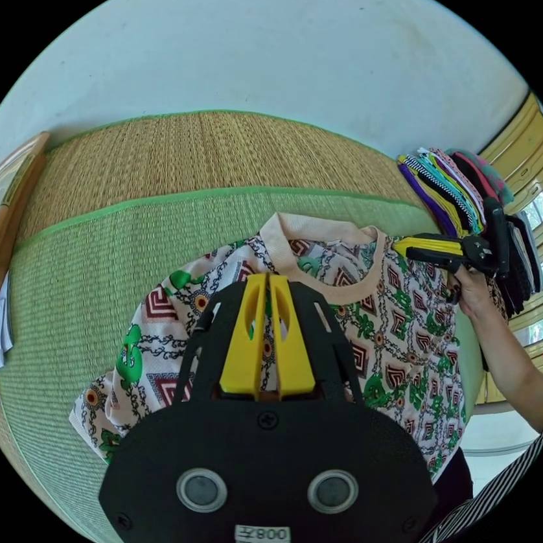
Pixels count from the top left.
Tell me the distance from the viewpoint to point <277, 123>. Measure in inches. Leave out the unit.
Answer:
16.9
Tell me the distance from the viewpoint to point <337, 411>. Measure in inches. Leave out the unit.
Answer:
1.8
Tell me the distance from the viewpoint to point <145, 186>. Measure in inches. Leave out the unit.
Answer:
9.3
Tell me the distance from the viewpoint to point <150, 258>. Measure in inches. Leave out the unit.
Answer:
7.8
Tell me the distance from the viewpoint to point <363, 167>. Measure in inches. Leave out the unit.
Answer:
20.0
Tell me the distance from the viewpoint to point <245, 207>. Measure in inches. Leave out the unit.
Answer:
10.8
